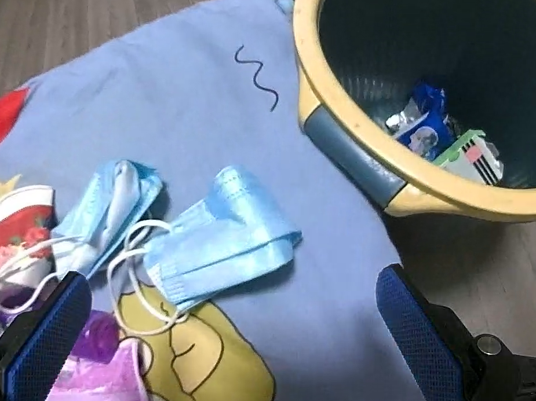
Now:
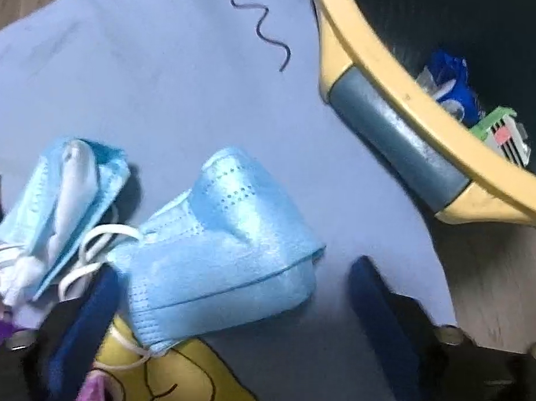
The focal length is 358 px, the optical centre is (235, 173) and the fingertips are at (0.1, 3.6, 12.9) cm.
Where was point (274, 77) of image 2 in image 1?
[266, 115]
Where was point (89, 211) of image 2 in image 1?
[133, 212]
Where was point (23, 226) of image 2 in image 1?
[80, 224]
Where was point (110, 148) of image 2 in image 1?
[147, 167]
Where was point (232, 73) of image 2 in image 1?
[235, 112]
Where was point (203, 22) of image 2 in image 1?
[214, 73]
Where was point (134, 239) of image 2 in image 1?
[166, 231]
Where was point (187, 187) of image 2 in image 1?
[204, 195]
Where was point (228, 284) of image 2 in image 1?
[231, 253]
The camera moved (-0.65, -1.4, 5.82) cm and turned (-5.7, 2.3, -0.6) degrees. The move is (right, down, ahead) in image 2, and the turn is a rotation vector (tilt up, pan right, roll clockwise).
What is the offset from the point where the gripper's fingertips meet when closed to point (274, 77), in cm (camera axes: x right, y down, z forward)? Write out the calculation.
In image 1: (266, 115)
Lens distortion: too large to triangulate
Depth by eye ≈ 15.7 cm
Right of the camera ≈ 1.8 cm
Down from the camera ≈ -4.4 cm
From the fingertips = (right, down, depth) - fingertips = (1.8, -4.4, 15.7) - (0.1, 3.6, 12.9) = (1.7, -8.0, 2.8) cm
Would the fingertips close on that exact spot? no
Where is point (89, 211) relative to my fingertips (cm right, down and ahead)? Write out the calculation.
In image 1: (133, 212)
Lens distortion: small
Without the rotation = (133, 212) rotated by (5.7, -2.3, 0.6) degrees = (118, 175)
Shift in y = 175 - 211 = -36 px
Pixels from centre = 175 - 173 = 2 px
Depth = (focal length * move down - pixels from centre * move ahead) / shift = (358 * (-1.4) - 2 * 5.82) / (-36) = (-501.2 - 11.64) / (-36) = -512.84 / (-36) = 14.2 cm
Right of the camera ≈ -6.2 cm
Down from the camera ≈ 1.6 cm
From the fingertips = (right, down, depth) - fingertips = (-6.2, 1.6, 14.2) - (0.1, 3.6, 12.9) = (-6.3, -2.0, 1.3) cm
Would the fingertips close on that exact spot? no
